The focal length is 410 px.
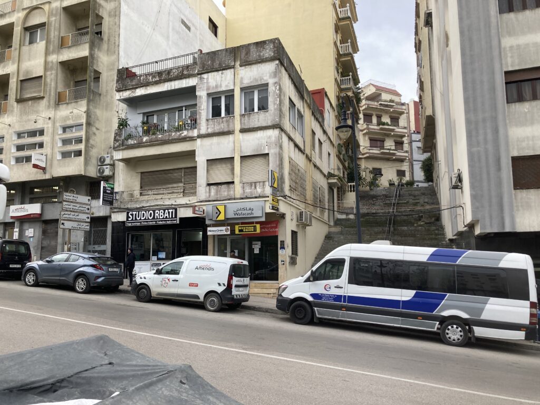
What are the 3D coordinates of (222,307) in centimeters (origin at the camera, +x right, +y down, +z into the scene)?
(-168, 372, 1450)

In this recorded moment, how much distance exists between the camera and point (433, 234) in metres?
22.6

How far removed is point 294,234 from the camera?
19578 millimetres

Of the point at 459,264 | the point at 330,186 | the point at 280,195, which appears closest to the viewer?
the point at 459,264

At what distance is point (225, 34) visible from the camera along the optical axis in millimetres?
35438

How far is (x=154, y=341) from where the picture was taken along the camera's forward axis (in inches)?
311

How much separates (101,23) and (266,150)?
14.6 m

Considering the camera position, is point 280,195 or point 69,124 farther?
point 69,124

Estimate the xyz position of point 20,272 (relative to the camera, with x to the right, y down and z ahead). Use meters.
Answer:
(-10.92, 3.06, 17.88)

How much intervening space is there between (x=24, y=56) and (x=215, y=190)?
16.7 m

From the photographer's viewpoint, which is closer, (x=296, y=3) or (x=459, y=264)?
(x=459, y=264)

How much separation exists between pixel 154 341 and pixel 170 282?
19.5ft

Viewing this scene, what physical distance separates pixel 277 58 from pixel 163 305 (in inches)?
461

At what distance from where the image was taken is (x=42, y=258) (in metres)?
24.2

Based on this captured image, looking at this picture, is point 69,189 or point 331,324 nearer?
point 331,324

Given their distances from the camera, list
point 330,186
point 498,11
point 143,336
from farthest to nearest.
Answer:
1. point 330,186
2. point 498,11
3. point 143,336

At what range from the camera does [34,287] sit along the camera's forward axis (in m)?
16.0

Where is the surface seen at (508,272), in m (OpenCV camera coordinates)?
(6.08, 1.78, 10.41)

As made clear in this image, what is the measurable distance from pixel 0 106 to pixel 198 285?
71.3 ft

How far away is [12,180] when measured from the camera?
2420 cm

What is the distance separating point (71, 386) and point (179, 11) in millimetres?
31543

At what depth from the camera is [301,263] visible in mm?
20203

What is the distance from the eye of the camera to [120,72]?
22594mm
